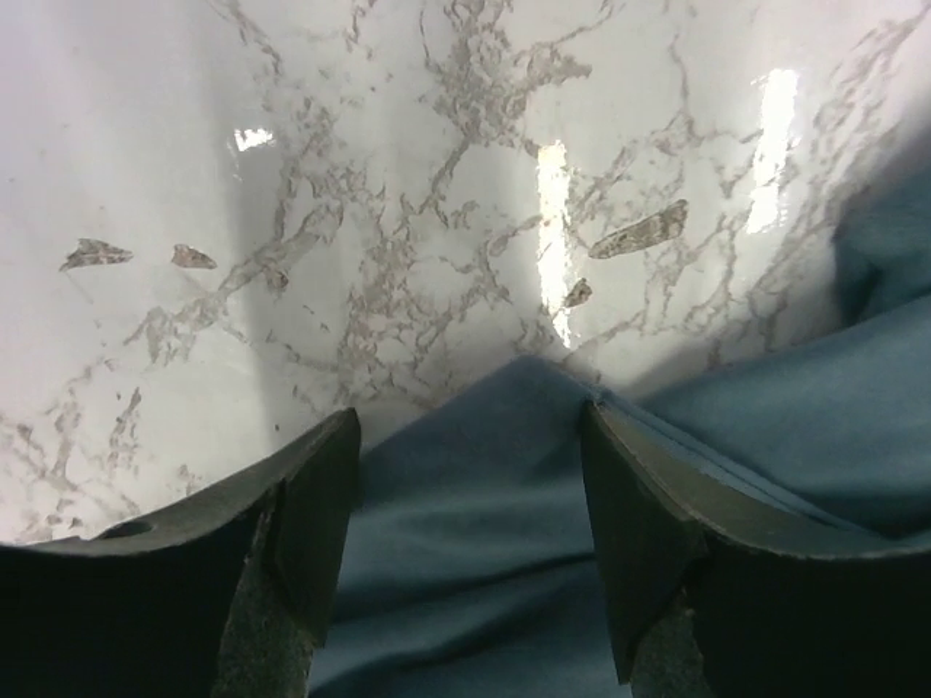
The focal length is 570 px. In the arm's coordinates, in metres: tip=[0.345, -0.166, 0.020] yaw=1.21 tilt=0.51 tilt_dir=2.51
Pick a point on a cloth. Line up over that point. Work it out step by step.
Cloth: pixel (470, 592)
Where the gripper would land: (467, 422)
Gap right in the image: about -0.001 m
Gap up in the image: about -0.048 m
Image right, in the arm's axes = (cos(yaw), sin(yaw)) = (cos(1.21), sin(1.21)) = (0.353, 0.936)
Image up, in the arm's axes = (-sin(yaw), cos(yaw)) = (-0.936, 0.353)
Move = gap right * image right + gap up * image up = -0.001 * (0.353, 0.936) + (-0.048) * (-0.936, 0.353) = (0.045, -0.018) m
Target = tip + move = (0.345, -0.166) + (0.045, -0.018) = (0.390, -0.184) m
Distance to move = sqrt(0.045^2 + (-0.018)^2) = 0.048 m
Lined up before moving (within 0.02 m)? 0.048 >= 0.02, so no
